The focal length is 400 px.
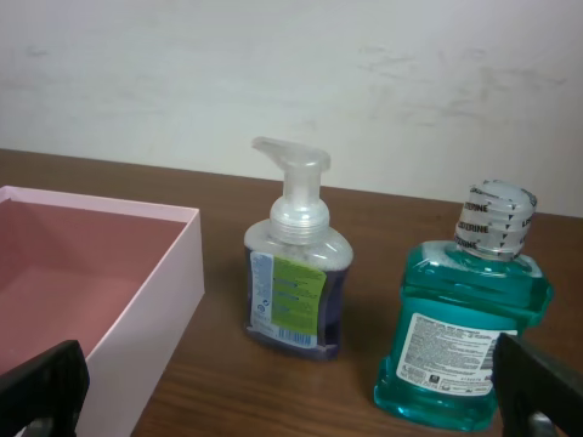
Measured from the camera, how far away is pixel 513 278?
21.0cm

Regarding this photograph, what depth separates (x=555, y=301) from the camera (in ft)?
1.33

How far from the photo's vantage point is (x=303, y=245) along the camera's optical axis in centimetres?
26.9

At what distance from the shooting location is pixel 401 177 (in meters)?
0.61

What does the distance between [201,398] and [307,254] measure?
12.9cm

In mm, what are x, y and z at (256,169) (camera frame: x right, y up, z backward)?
(-57, 81, -644)

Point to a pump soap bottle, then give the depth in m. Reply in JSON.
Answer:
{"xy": [298, 262], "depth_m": 0.272}

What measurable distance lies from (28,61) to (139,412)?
2.064ft

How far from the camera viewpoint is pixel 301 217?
10.27 inches

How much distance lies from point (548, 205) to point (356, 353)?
17.23 inches

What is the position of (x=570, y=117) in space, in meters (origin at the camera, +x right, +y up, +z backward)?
(0.368, 0.134, -0.531)

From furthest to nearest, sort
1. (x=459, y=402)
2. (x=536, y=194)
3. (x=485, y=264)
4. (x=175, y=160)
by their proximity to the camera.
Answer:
(x=175, y=160) → (x=536, y=194) → (x=459, y=402) → (x=485, y=264)

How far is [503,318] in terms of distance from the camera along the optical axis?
0.21 metres

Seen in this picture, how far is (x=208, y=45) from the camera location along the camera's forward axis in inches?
22.32

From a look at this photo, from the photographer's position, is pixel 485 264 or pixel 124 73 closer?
pixel 485 264

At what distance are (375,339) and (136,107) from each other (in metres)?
0.52

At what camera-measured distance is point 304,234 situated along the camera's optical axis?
0.26 metres

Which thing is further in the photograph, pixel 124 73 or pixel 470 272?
pixel 124 73

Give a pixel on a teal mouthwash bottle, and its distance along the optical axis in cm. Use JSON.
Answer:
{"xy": [471, 322], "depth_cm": 21.7}
